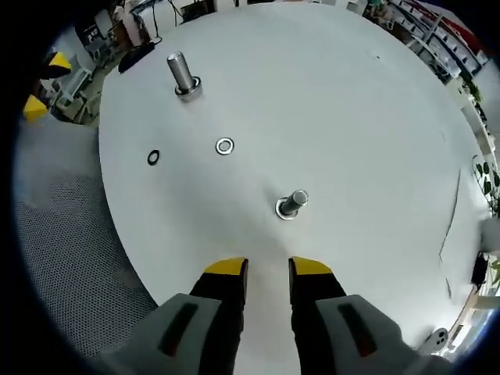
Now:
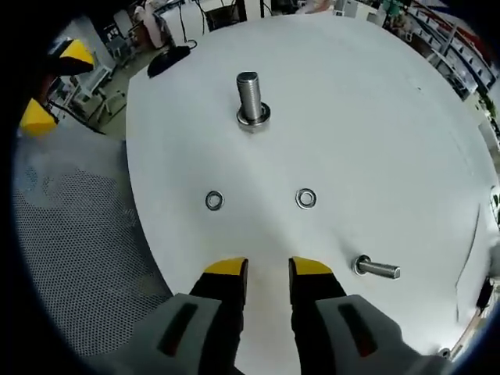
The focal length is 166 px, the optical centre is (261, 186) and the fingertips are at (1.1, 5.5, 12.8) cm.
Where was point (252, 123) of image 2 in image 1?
[186, 93]
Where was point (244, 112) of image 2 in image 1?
[179, 84]
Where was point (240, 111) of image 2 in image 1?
[178, 85]
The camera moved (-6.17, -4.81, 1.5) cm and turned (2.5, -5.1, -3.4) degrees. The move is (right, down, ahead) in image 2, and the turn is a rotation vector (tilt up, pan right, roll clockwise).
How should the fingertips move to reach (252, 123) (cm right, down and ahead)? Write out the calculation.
Match in image 1: (186, 93)
Lens distortion: too large to triangulate
Depth ≈ 16.1 cm
Right of the camera ≈ -0.9 cm
Down from the camera ≈ -6.5 cm
From the fingertips = (right, down, depth) − fingertips = (-0.9, -6.5, 16.1) − (1.1, 5.5, 12.8) = (-2.0, -12.0, 3.3) cm
Is that point where the fingertips would close? no
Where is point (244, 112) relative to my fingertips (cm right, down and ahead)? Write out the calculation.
Match in image 1: (179, 84)
Lens distortion: too large to triangulate
Depth ≈ 15.4 cm
Right of the camera ≈ -1.7 cm
Down from the camera ≈ -7.5 cm
From the fingertips = (right, down, depth) − fingertips = (-1.7, -7.5, 15.4) − (1.1, 5.5, 12.8) = (-2.8, -13.0, 2.6) cm
Is that point where the fingertips would close? no
